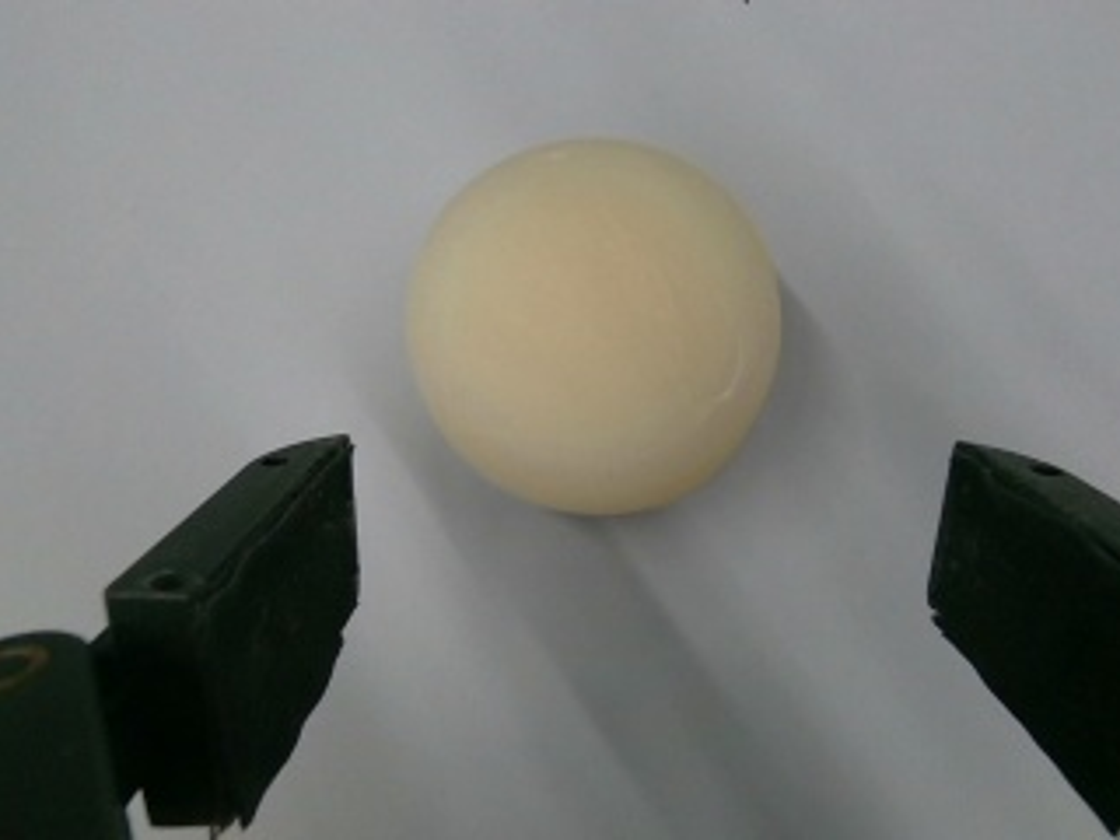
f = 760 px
What depth does the camera see the soap at? A rough figure will do. Write numbers in words.
one hundred twenty-three millimetres
How far should the jaws open to grab the soap? A rough figure will do. Write numbers in words.
sixty-three millimetres
